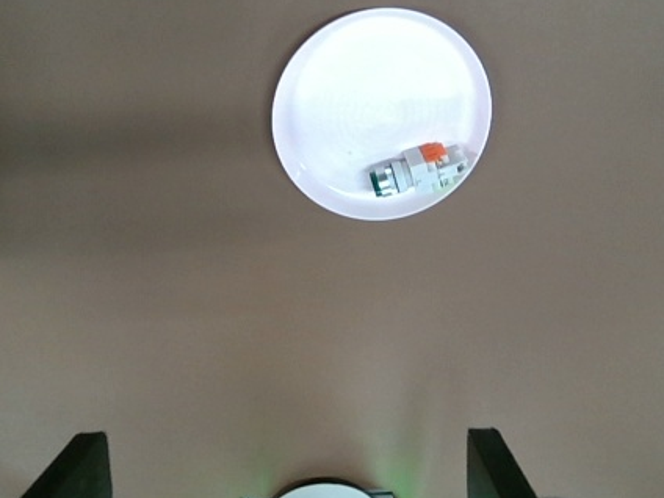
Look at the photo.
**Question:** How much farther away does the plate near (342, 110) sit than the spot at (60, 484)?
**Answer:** 15.2 inches

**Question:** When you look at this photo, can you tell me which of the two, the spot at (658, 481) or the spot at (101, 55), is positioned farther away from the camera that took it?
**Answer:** the spot at (658, 481)

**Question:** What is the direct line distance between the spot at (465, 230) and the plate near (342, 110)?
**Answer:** 6.8 inches

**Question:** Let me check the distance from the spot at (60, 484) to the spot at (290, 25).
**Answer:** 16.5 inches

